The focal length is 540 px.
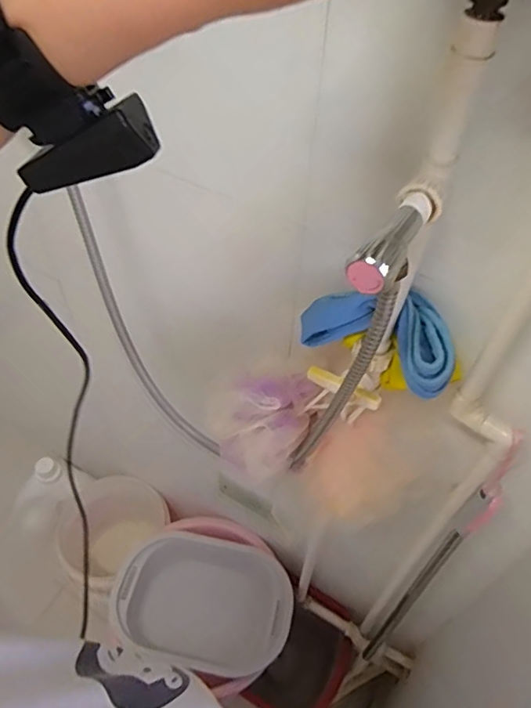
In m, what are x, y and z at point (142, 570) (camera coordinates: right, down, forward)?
(-0.257, 0.454, 1.126)

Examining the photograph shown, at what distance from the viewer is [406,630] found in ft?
3.604

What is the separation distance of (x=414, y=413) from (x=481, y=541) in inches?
10.75

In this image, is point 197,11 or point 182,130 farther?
point 182,130

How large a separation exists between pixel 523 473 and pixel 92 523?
3.621ft

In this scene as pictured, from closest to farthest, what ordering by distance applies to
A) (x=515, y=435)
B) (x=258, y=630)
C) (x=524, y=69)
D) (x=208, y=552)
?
(x=524, y=69) → (x=515, y=435) → (x=258, y=630) → (x=208, y=552)

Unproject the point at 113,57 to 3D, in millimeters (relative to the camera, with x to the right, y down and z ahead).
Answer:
(-66, -129, 234)

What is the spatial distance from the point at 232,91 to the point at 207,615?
3.102 ft

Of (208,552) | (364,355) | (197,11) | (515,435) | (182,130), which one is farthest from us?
(208,552)

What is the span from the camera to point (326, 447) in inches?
23.06

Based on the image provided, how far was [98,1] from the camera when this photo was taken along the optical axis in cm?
21.5

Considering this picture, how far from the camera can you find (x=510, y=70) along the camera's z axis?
374mm

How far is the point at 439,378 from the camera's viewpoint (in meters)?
0.479

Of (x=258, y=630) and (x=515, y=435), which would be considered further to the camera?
(x=258, y=630)

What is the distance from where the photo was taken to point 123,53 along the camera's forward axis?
0.234m

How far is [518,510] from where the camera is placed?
64.3 centimetres

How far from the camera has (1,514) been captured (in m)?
1.510

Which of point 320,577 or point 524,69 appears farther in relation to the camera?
point 320,577

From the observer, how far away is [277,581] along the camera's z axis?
1089mm

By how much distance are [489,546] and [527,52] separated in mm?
592

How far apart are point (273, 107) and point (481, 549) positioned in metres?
0.625

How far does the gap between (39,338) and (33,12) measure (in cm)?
178.5

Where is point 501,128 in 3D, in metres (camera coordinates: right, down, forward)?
(0.179, -0.171, 0.406)
